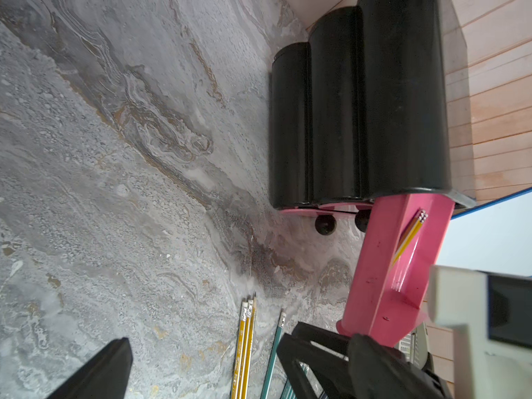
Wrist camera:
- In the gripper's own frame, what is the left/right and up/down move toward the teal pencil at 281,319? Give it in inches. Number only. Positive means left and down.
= (-2.3, 6.9)
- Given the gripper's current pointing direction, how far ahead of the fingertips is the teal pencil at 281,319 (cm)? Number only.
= 16.0
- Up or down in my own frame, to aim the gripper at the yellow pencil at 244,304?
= down
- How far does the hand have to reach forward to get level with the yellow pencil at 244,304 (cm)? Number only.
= 13.9
